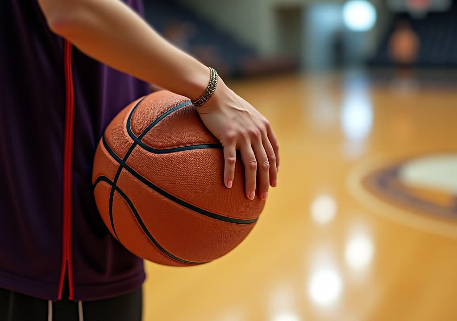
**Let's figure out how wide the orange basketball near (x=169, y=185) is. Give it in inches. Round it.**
about 9 inches

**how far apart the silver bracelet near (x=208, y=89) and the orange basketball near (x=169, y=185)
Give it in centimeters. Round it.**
about 15 centimeters

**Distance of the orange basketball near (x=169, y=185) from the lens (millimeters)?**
about 1049 millimeters

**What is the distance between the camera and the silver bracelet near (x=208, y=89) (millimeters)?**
about 988 millimeters

